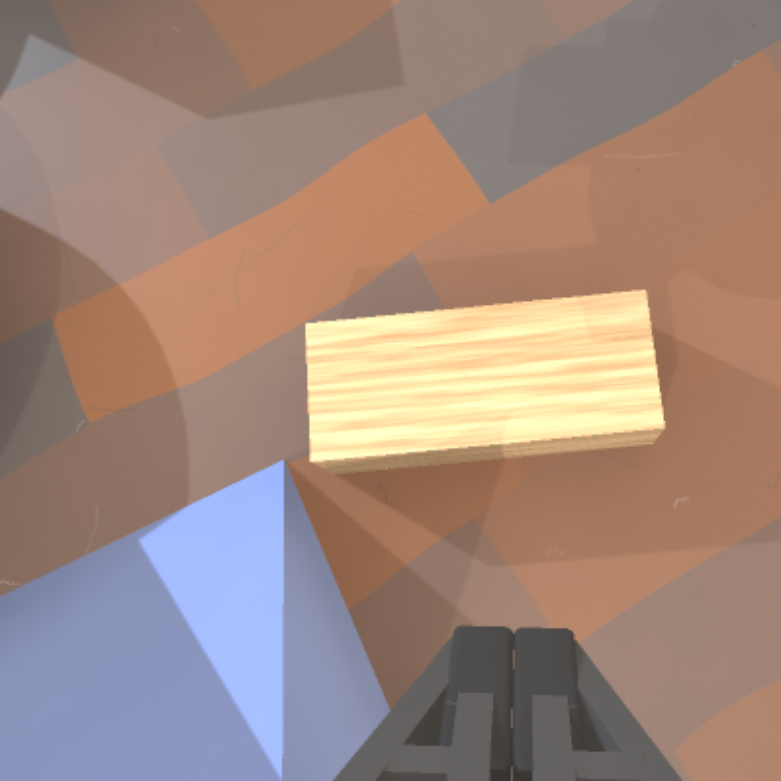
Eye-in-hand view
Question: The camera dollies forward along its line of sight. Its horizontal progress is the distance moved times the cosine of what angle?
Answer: 75 deg.

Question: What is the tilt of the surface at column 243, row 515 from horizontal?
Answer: 56 deg.

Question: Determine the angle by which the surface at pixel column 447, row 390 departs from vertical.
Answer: 90 deg.

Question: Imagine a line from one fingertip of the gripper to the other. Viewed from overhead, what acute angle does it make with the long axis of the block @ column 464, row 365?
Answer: 6 deg.

